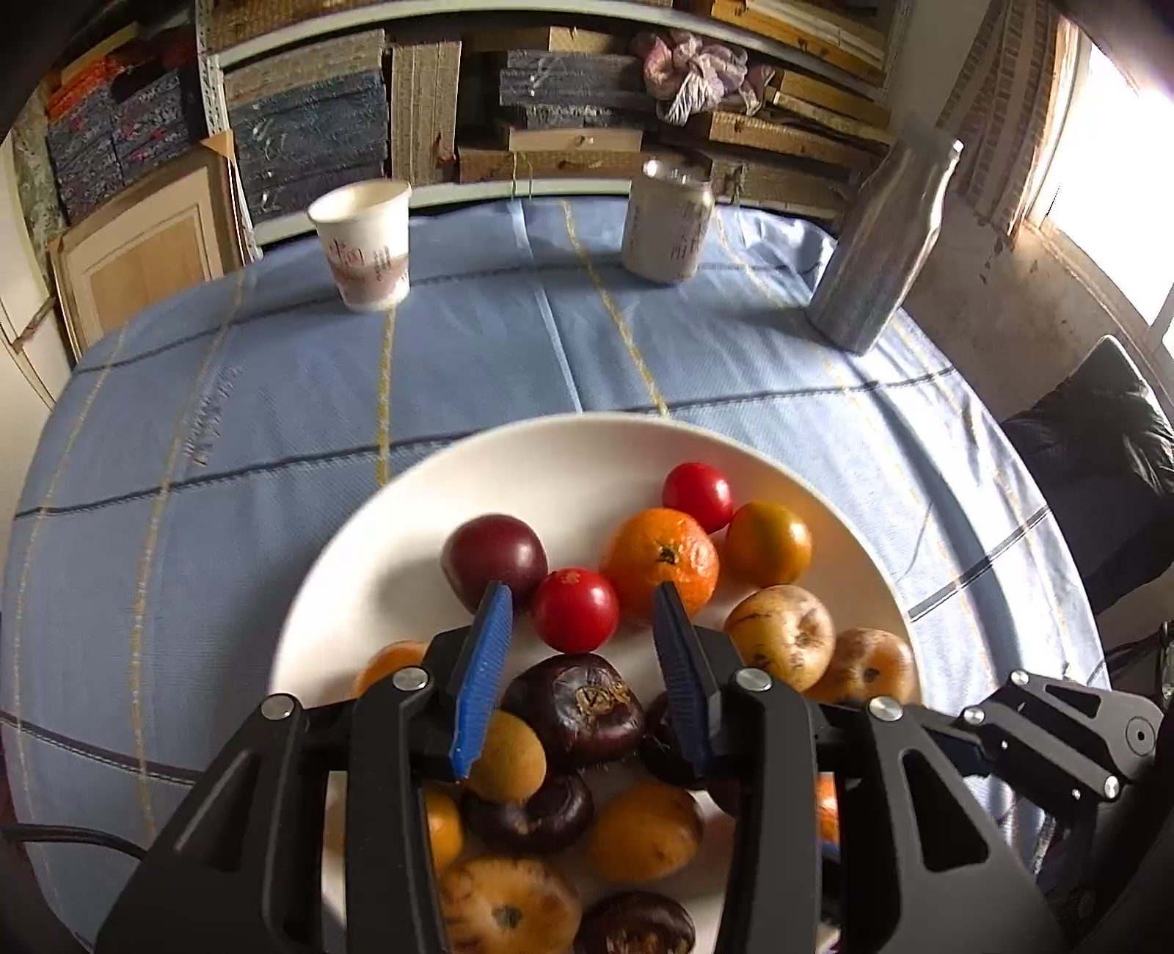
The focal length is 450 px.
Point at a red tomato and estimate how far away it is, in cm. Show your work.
Pixel: (577, 604)
Edge pixels: (530, 610), (619, 610)
Size in pixels = 619 − 530 = 89 px
Real size ≈ 2.9 cm
Distance = focal length × real size ÷ size in pixels = 450 × 2.9 ÷ 89 = 14.7 cm
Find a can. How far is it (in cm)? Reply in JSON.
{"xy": [670, 200], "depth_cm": 27.1}
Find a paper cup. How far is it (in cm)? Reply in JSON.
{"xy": [360, 220], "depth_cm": 22.1}
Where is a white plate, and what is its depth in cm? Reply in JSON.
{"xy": [572, 475], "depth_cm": 19.7}
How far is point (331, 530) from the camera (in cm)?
19.1
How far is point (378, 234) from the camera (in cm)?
23.8
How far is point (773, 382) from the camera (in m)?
0.280
